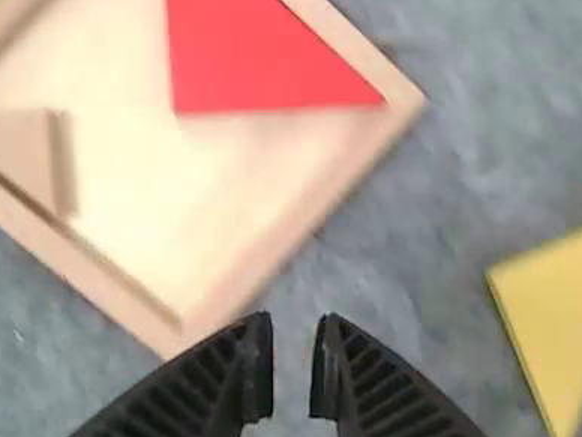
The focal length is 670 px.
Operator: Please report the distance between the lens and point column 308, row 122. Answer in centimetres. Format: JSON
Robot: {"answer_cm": 22.3}
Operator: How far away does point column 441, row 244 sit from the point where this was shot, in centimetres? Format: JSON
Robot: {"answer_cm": 23.1}
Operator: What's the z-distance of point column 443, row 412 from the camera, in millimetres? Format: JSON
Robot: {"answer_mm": 101}
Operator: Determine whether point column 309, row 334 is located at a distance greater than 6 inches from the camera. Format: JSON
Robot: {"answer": true}
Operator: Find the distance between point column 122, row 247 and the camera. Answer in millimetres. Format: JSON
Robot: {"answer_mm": 222}
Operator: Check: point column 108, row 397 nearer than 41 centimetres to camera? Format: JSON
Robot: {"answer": true}
